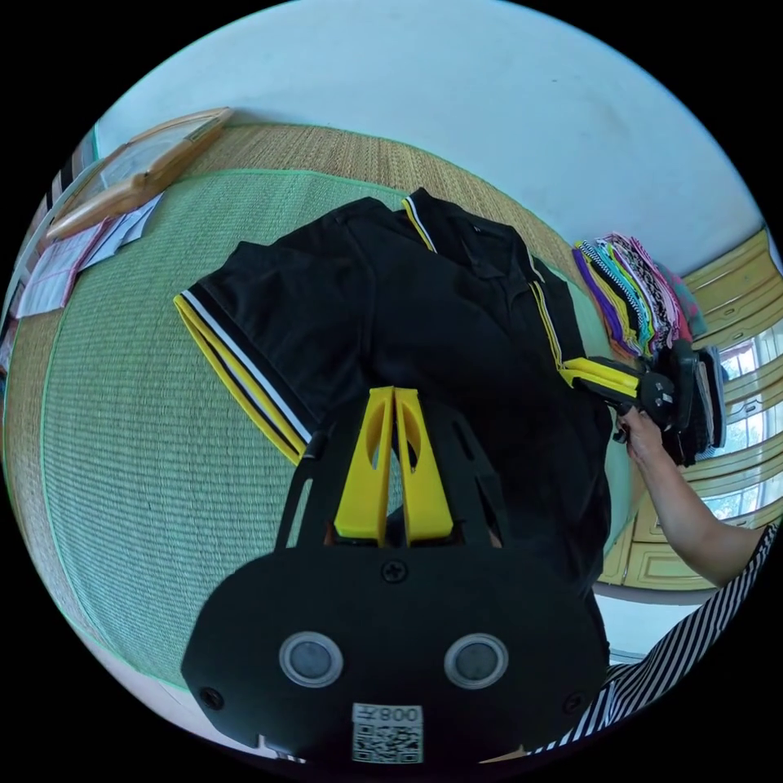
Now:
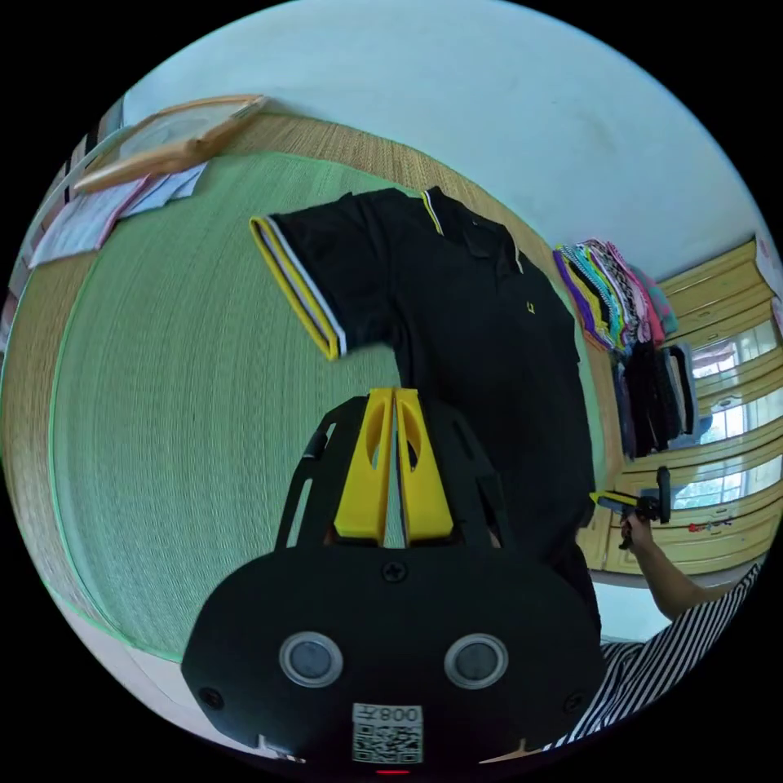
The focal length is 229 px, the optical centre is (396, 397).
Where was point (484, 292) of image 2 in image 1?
[493, 318]
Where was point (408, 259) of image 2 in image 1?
[386, 291]
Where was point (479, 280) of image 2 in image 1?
[486, 303]
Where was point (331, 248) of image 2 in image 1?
[277, 295]
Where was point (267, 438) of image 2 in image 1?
[225, 537]
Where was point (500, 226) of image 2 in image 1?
[508, 228]
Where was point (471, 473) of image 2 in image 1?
on the gripper
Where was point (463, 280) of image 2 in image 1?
[465, 307]
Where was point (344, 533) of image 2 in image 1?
on the gripper
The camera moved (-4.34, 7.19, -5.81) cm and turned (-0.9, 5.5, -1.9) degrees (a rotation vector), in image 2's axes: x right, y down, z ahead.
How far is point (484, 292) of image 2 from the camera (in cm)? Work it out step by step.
Match in image 1: (493, 318)
Lens distortion: too large to triangulate
Depth by eye ≈ 35.1 cm
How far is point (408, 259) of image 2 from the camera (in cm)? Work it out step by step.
Match in image 1: (386, 291)
Lens distortion: too large to triangulate
Depth by eye ≈ 27.8 cm
